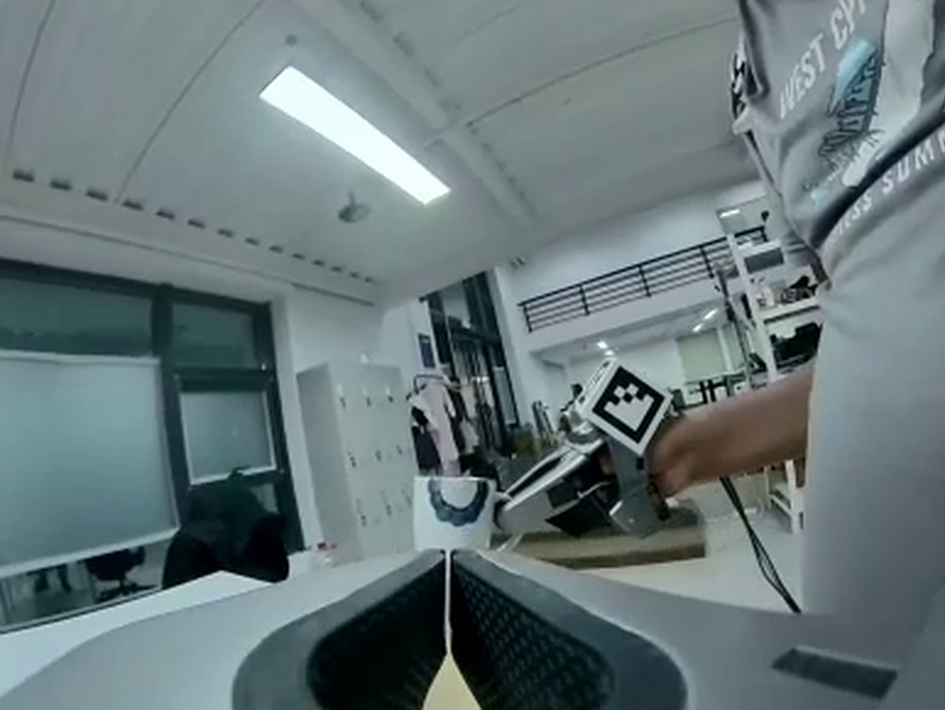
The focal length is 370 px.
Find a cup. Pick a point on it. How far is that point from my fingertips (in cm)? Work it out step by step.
Where the fingertips would meet: at (470, 539), depth ≈ 11.0 cm
Cup: at (449, 503), depth ≈ 31.5 cm
Forward = object depth − fingertip depth = 31.5 − 11.0 = 20.5 cm
Right of the fingertips ≈ -0.4 cm
Down from the fingertips ≈ 6.5 cm
Straight-line distance = √(forward² + right² + down²) = √(20.5² + (-0.4)² + 6.5²) = 21.5 cm
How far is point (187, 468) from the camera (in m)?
2.320
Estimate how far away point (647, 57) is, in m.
1.530
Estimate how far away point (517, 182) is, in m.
2.650
